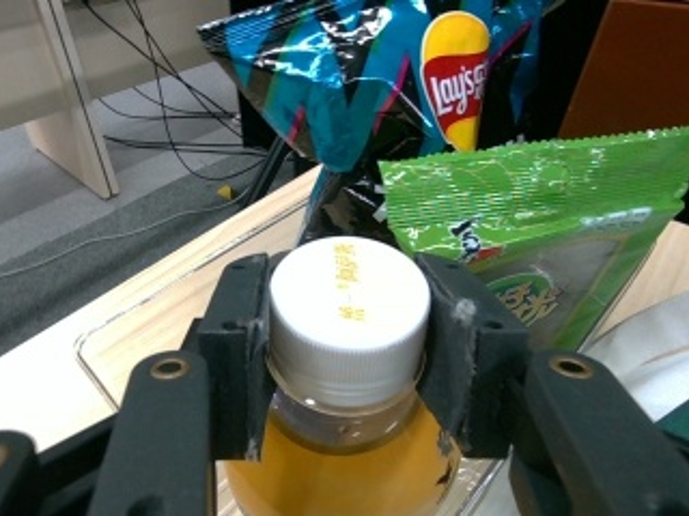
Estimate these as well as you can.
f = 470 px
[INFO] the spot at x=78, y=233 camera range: 137.6 cm
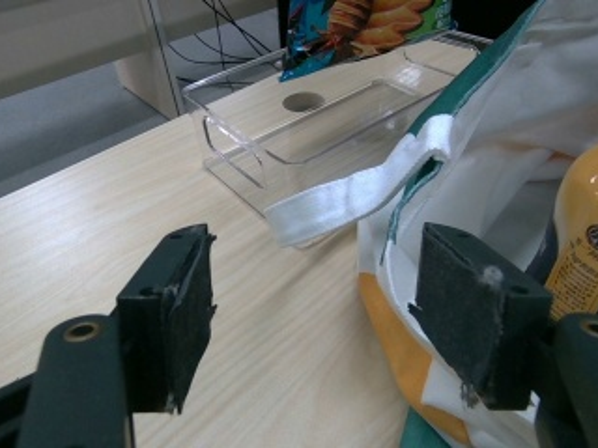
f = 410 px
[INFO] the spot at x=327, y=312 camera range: 26.8 cm
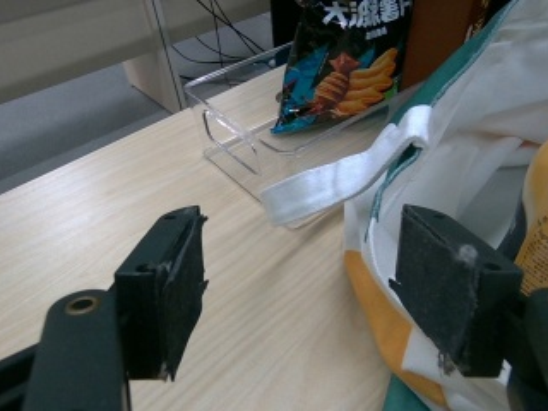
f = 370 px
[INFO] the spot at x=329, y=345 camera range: 23.7 cm
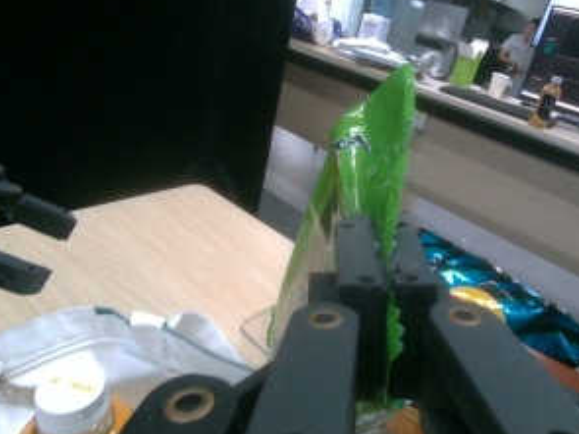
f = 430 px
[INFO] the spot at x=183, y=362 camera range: 29.3 cm
